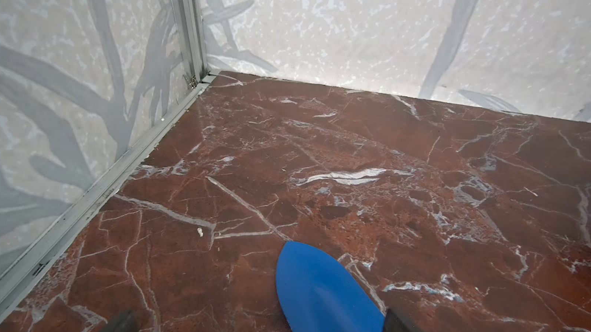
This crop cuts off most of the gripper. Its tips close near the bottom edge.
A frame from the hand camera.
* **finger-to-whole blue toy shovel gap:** 9.2 centimeters
